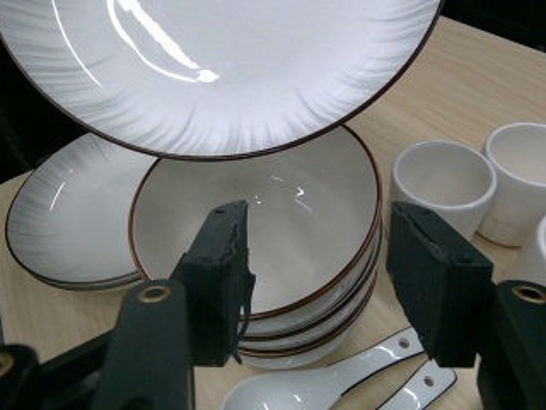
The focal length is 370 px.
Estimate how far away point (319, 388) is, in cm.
21.1
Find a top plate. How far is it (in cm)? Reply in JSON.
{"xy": [205, 79], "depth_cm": 16.2}
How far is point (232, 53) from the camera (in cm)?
16.4
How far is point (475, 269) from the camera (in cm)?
6.5
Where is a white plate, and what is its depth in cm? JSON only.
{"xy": [67, 226], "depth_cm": 30.7}
